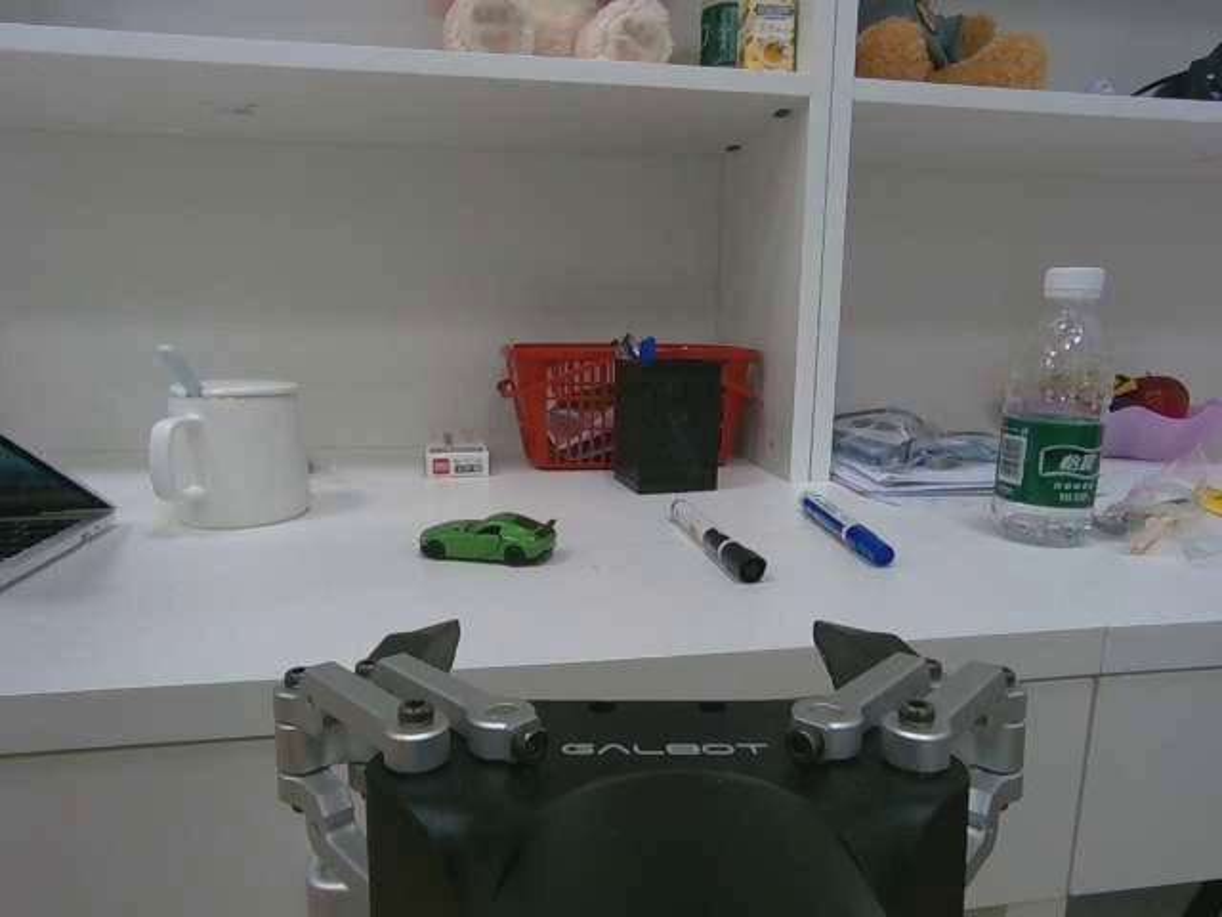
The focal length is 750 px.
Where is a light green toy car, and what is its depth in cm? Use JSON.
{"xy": [487, 543], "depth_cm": 43.7}
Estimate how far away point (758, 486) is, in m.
0.662
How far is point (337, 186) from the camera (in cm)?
79.4
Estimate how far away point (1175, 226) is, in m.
0.948
